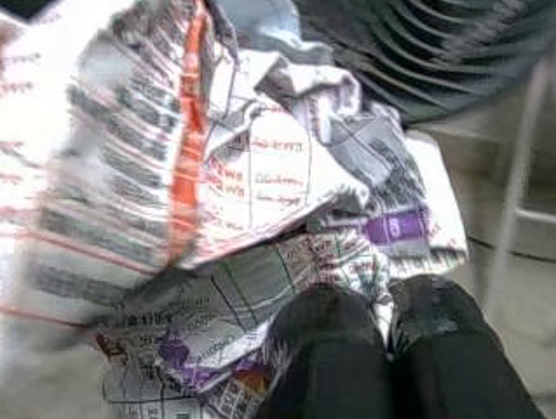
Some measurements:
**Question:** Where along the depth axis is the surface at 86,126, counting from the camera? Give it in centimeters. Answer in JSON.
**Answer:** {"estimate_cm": 9.1}

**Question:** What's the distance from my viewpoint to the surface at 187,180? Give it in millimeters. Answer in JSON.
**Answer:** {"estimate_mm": 101}

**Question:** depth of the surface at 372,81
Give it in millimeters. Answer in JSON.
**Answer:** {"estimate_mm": 457}

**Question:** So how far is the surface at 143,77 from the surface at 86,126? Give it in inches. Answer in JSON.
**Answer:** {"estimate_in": 0.6}

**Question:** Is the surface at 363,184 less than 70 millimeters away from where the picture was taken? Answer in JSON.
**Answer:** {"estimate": false}

